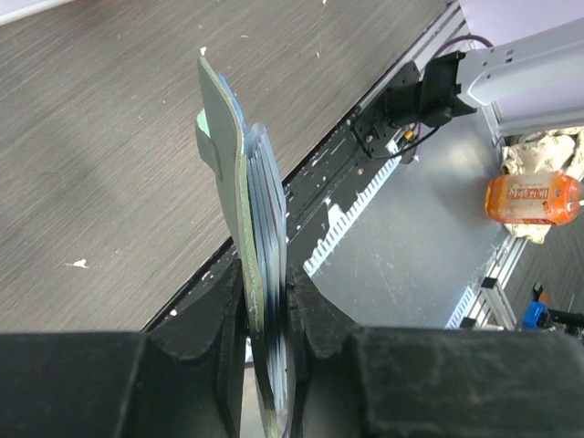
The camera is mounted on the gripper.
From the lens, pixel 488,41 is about 31.8 in away.
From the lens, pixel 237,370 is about 3.8 in away.
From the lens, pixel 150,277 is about 17.0 in away.
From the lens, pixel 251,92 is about 19.9 in away.
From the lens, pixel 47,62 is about 14.3 in away.
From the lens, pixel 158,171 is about 17.1 in away.
